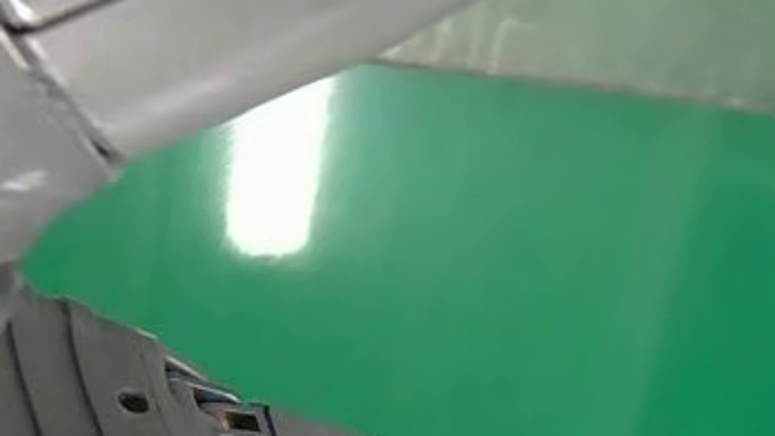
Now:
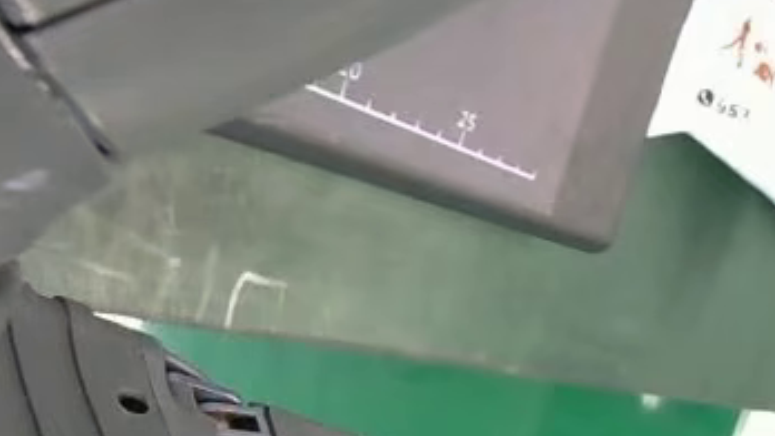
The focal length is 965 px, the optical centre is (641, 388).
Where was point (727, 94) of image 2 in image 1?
out of view
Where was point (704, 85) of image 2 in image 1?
out of view
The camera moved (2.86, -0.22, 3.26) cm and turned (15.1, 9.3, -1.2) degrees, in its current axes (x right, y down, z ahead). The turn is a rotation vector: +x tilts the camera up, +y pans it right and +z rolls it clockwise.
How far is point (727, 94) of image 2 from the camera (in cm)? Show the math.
Same point in image 1: out of view, so can't triangulate
Estimated depth ≈ 41.0 cm
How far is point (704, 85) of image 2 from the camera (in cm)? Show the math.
Same point in image 1: out of view, so can't triangulate
Estimated depth ≈ 40.4 cm
